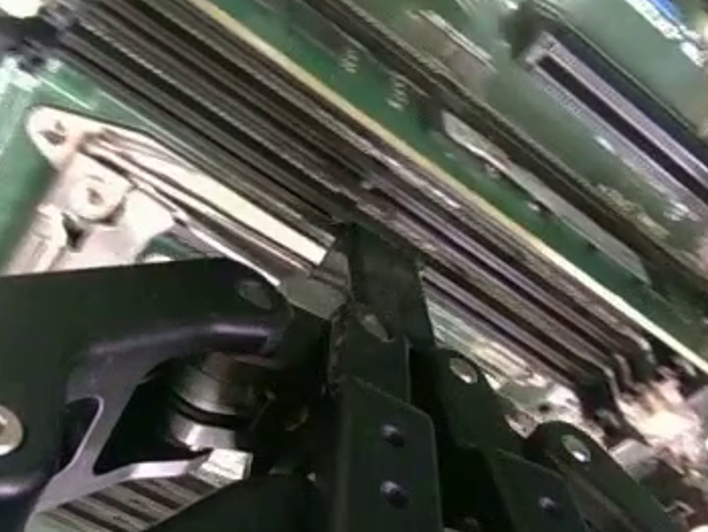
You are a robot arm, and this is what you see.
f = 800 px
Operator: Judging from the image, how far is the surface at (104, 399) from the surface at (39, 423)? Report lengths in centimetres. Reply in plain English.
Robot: The estimated distance from the surface at (39, 423) to the surface at (104, 399) is 2 centimetres.
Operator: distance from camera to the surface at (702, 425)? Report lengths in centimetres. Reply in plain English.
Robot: The surface at (702, 425) sits 19 centimetres from the camera.
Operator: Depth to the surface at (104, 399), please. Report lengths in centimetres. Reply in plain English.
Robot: The camera is separated from the surface at (104, 399) by 9 centimetres.
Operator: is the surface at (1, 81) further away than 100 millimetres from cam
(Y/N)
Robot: Y.
